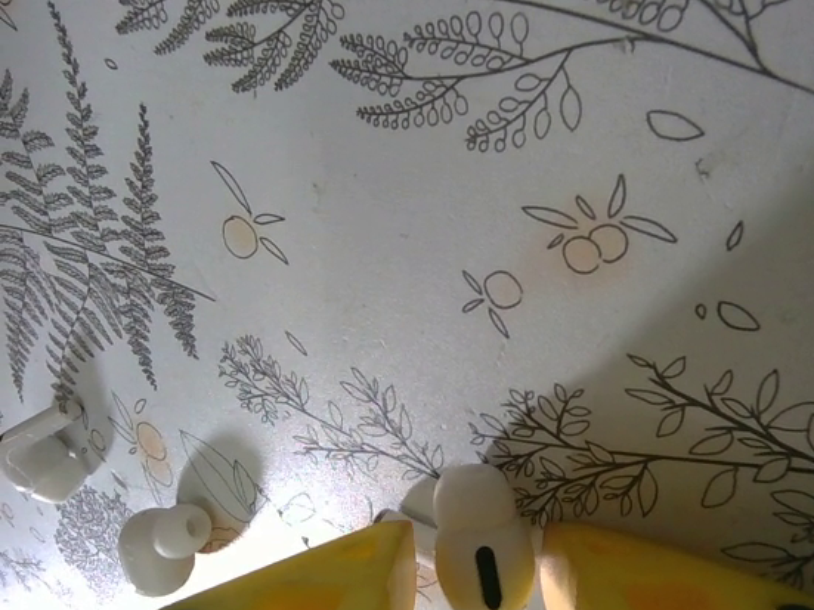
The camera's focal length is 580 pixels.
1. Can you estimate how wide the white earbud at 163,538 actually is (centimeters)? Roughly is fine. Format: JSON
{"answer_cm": 2}
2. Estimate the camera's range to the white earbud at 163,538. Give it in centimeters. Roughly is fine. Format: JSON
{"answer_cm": 13}
